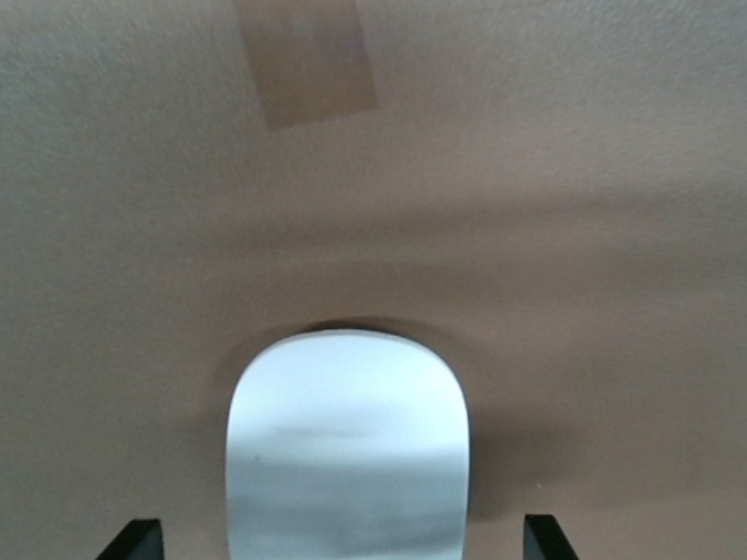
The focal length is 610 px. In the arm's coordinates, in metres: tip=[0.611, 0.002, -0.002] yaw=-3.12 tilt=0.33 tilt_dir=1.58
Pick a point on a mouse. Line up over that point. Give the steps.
Mouse: pixel (346, 493)
Spot straight below the gripper: (346, 528)
Error right in the picture ≈ 0.000 m
Error up in the picture ≈ 0.015 m
Picture right, in the arm's axes = (cos(yaw), sin(yaw)) = (cos(-3.12), sin(-3.12)) = (-1.000, -0.022)
Picture up, in the arm's axes = (-sin(yaw), cos(yaw)) = (0.022, -1.000)
Move = error right * picture right + error up * picture up = 0.000 * (-1.000, -0.022) + 0.015 * (0.022, -1.000) = (0.000, -0.015) m
Goal = tip + move = (0.611, 0.002) + (0.000, -0.015) = (0.611, -0.013) m
Length of the move = sqrt(0.000^2 + (-0.015)^2) = 0.015 m
Already lined up (within 0.02 m)? 0.015 < 0.02, so yes
